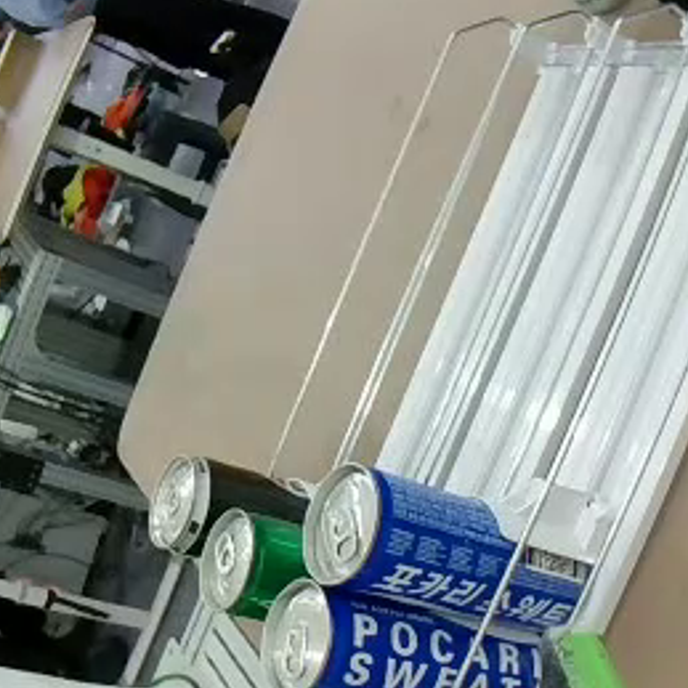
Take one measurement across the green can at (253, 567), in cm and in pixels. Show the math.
Physical span ≈ 4.9 cm
Opposite edges: (241, 613), (267, 516)
Span in pixels = √((267 − 241)² + (613 − 516)²) = 100 px
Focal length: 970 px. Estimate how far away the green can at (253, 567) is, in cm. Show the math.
Distance = focal length × physical span / span in pixels = 970 × 4.9 / 100 = 47.5 cm
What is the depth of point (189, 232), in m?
3.556
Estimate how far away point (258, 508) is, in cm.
52.5
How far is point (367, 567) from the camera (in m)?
0.380
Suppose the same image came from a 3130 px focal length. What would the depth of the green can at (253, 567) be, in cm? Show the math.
Distance = focal length × physical span / span in pixels = 3130 × 4.9 / 100 = 153.4 cm
